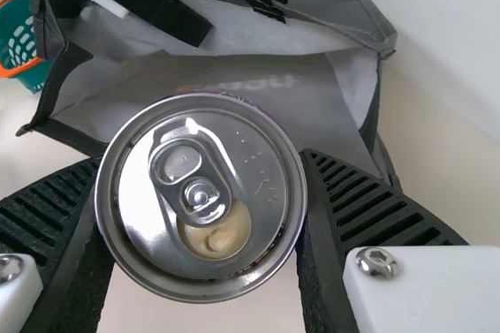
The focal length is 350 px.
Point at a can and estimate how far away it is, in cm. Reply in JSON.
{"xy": [201, 188], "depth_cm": 8.6}
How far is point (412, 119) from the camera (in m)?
0.45
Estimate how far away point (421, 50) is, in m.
0.45
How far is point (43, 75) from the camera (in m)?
0.58
